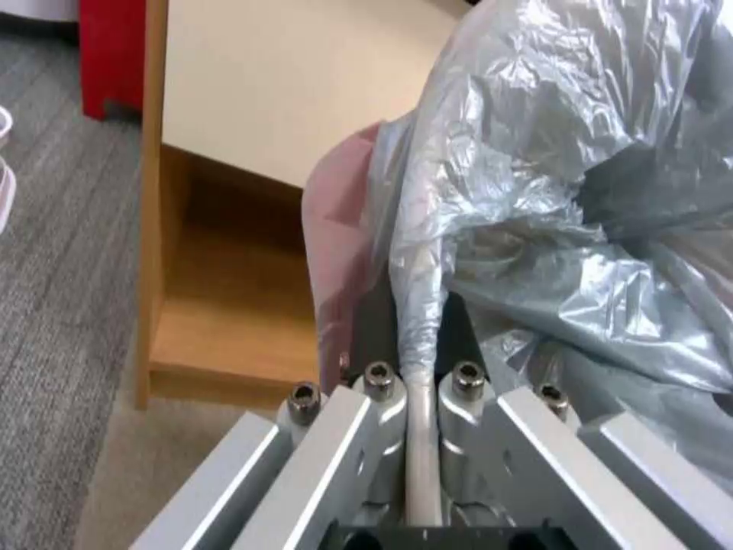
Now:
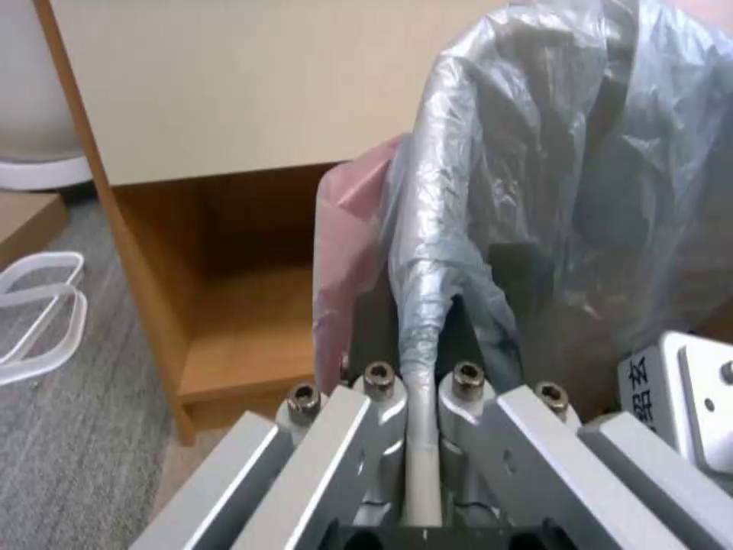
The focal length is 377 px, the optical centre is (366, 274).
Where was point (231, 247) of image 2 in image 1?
[211, 197]
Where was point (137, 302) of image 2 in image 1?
[142, 260]
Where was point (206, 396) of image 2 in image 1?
[179, 370]
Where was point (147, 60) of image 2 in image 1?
[260, 49]
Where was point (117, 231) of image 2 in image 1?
[150, 186]
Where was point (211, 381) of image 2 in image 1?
[187, 356]
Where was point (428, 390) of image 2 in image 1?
moved
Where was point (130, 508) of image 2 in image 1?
[65, 466]
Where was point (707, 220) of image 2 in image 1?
out of view
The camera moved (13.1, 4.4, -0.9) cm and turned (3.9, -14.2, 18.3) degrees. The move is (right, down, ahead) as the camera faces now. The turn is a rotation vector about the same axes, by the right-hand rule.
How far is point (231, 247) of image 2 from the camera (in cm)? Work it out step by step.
Match in image 1: (211, 197)
Lens distortion: small, but non-square pixels can throw off triangulation
Depth by eye ~ 66.1 cm
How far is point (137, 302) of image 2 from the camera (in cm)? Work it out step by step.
Match in image 1: (142, 260)
Lens distortion: small
Corrected for the turn = (142, 260) rotated by (-3.9, 14.2, -18.3) degrees = (262, 336)
Shift in x = 262 - 137 = 125 px
Pixels from centre = 262 - 366 = -104 px
Depth = (focal length * move right - pixels from centre * move ahead) / shift = (377 * 13.1 - (-104) * (-0.9)) / 125 = (4938.7 - 93.6) / 125 = 4845.1 / 125 = 38.8 cm
